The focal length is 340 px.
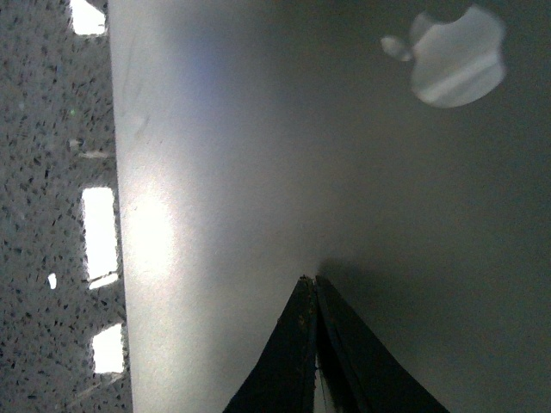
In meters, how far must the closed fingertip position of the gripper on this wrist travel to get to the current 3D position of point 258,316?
0.02

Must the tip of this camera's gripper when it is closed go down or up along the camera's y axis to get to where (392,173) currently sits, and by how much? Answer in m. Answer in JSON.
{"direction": "up", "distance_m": 0.034}

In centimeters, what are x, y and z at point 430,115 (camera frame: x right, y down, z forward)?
(4.7, -2.9, 10.4)

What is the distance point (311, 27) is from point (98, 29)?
0.07 metres

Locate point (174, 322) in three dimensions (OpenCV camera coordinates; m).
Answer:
(-0.033, 0.036, 0.110)

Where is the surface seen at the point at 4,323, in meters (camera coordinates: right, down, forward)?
(-0.101, 0.042, 0.126)

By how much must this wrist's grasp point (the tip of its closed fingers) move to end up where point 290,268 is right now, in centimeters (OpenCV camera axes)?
(-0.3, -0.4, 0.6)

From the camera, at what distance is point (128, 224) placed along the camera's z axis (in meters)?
0.11

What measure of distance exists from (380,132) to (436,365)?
0.252ft

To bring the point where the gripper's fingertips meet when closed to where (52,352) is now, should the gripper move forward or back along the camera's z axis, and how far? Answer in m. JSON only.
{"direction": "forward", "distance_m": 0.025}

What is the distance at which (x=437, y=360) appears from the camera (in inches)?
4.31

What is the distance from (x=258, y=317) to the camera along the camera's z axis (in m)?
0.11

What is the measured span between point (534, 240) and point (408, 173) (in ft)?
0.15

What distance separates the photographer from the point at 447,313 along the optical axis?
10.8 cm

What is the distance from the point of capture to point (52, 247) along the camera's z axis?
4.81 inches

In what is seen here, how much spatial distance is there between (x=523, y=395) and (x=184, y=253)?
11.8cm

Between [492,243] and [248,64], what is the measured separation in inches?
3.68

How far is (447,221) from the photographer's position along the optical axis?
106 mm

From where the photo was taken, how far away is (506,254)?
106 millimetres

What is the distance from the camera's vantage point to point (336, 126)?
10.4cm

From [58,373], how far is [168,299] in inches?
2.26

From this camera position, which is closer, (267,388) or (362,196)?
(267,388)

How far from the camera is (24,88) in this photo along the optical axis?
12.0 cm

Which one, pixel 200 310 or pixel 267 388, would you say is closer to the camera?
pixel 267 388

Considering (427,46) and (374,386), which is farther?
(427,46)
